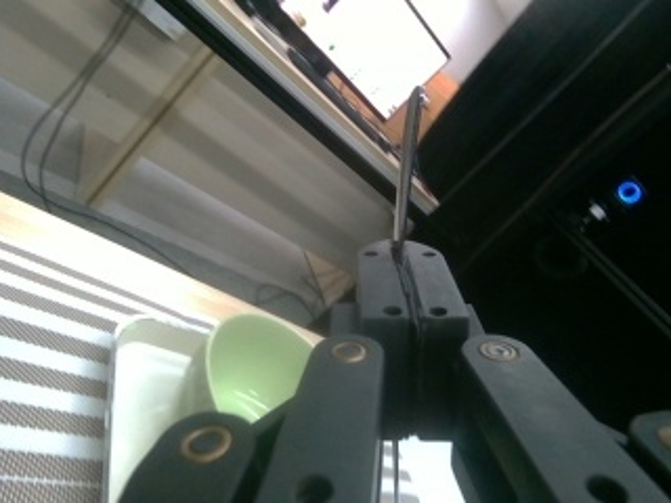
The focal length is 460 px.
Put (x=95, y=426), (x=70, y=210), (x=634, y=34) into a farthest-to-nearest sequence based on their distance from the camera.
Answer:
(x=70, y=210)
(x=634, y=34)
(x=95, y=426)

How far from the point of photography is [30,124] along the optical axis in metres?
1.469

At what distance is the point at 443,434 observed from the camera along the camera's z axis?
0.262 feet

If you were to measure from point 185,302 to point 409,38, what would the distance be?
166.9 cm

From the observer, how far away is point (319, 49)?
168.5cm

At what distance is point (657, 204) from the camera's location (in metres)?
1.269

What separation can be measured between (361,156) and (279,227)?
2.175 ft

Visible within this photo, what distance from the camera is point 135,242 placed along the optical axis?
1499mm

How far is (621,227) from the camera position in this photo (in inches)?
52.00

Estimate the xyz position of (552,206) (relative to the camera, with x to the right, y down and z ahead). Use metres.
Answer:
(0.632, -0.131, 1.297)

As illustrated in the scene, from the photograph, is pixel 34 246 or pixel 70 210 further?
pixel 70 210

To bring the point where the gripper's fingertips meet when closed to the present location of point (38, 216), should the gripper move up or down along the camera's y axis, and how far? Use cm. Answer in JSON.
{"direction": "up", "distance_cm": 3.3}

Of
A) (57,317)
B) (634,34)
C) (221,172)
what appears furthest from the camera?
(221,172)

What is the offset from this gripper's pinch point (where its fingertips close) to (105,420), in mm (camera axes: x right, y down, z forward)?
(-131, 79, 123)

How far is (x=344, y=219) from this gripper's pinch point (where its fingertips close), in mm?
1737

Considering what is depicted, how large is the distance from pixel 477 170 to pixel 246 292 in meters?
0.977

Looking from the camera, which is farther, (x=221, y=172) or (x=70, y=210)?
(x=221, y=172)

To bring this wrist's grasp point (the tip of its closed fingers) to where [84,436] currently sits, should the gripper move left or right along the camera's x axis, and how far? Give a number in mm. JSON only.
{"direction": "left", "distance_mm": 137}

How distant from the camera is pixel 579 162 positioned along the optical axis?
1224mm

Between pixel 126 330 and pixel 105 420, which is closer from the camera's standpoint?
pixel 105 420

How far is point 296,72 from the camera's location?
1.385 m

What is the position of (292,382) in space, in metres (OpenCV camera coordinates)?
(-0.028, 0.088, 0.307)

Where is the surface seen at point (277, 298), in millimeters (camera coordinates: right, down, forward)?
(-240, 199, 1932)

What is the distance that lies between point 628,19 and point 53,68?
1.457 m

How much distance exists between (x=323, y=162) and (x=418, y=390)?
62.44 inches

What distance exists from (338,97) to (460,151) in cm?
62.4

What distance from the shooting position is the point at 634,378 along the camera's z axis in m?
1.212
